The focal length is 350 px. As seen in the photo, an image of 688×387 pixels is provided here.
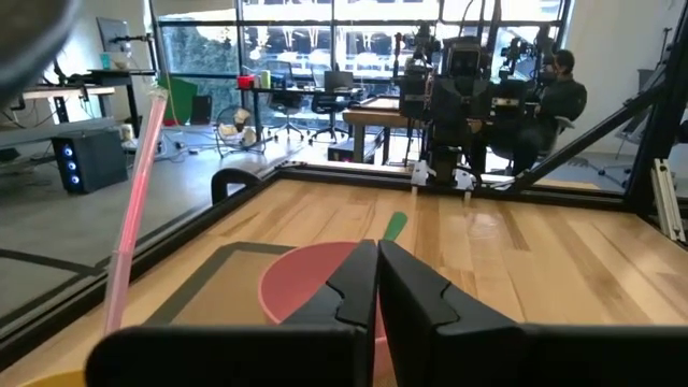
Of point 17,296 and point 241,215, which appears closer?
point 241,215

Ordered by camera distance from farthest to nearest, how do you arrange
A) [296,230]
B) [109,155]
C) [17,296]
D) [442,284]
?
[109,155] → [17,296] → [296,230] → [442,284]

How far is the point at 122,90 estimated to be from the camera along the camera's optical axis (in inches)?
155.21

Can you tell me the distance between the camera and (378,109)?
2128mm

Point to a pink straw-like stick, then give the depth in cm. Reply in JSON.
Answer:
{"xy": [135, 204], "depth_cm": 18.0}

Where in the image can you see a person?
(559, 91)

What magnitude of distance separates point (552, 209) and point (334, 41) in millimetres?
4039

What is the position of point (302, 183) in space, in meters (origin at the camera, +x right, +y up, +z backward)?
(-0.099, 0.030, -0.789)

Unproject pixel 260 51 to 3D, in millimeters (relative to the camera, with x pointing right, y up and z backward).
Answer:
(-1091, 1855, -4418)

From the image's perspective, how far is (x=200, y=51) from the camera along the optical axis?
460.8 cm

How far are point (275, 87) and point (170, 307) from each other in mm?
4231

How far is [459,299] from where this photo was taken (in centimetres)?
6.7

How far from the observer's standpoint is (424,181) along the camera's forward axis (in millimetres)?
744

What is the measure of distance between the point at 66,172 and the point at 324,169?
3.272m

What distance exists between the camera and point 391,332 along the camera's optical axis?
85 millimetres

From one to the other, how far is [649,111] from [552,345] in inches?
31.01

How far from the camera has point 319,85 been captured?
14.260 ft

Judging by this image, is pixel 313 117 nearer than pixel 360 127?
No

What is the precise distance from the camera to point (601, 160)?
3713 millimetres
